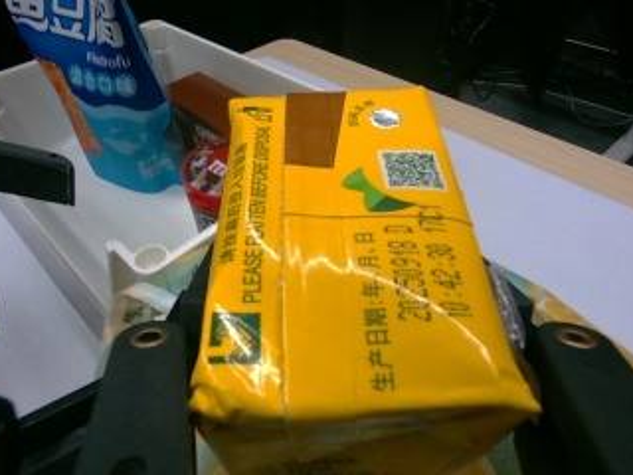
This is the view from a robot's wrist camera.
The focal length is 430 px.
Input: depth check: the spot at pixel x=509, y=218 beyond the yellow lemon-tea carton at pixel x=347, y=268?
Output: yep
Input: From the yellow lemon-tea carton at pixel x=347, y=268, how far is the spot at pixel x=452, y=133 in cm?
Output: 38.8
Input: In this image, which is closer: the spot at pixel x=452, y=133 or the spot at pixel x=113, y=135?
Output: spot at pixel x=113, y=135
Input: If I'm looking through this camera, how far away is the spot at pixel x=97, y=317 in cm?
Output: 27.7
